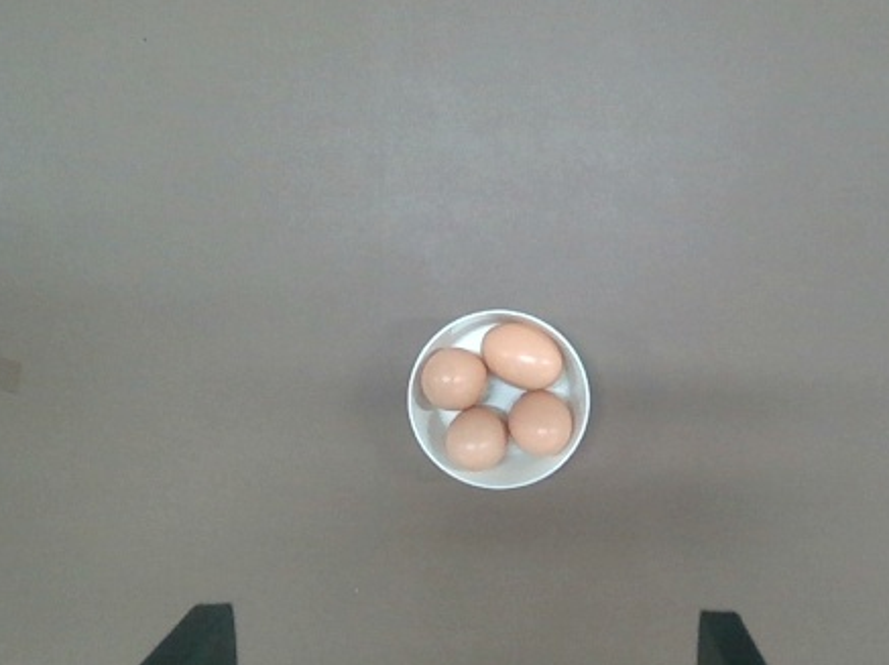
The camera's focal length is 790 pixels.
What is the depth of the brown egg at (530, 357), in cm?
52.7
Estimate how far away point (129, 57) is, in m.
0.54
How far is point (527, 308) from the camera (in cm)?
55.7
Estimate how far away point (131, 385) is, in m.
0.57
